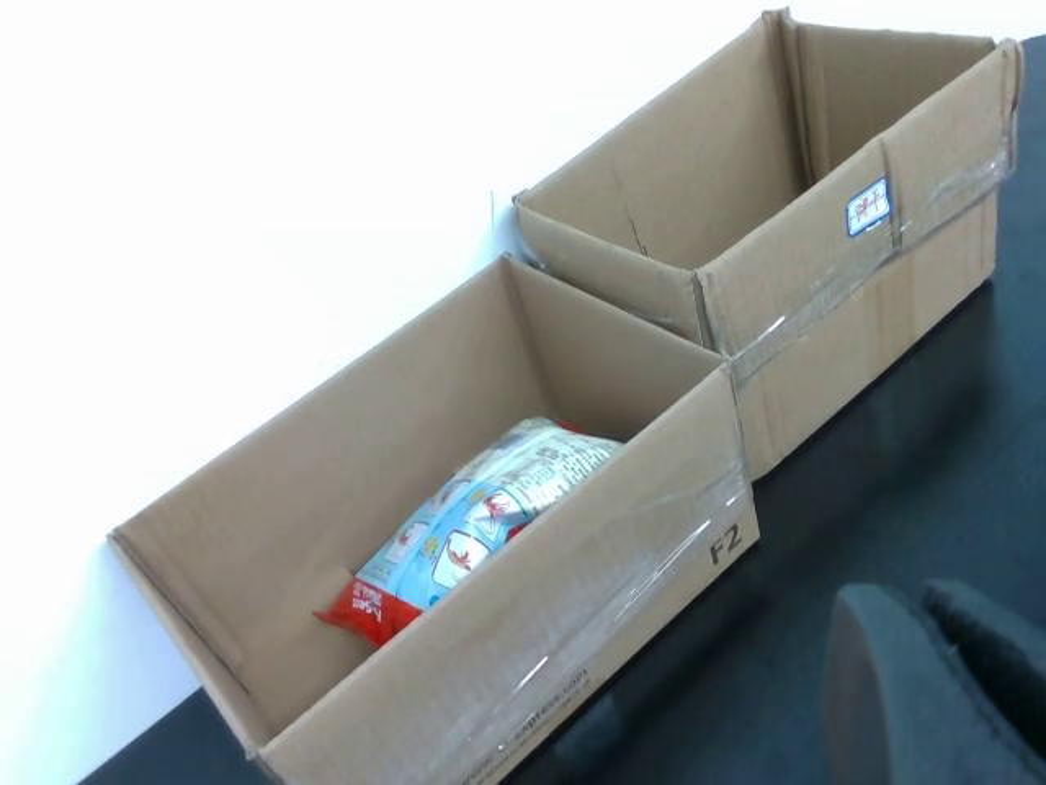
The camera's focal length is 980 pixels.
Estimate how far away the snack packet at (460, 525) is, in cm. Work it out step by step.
True size ≈ 19.4 cm
Edges: (341, 625), (572, 432)
Apparent size = sqrt((572 - 341)^2 + (625 - 432)^2) = 301 px
Depth = focal length * true size / apparent size = 980 * 19.4 / 301 = 63.2 cm
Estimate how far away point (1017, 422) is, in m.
0.643
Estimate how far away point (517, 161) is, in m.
0.679
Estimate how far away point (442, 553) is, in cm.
56.9
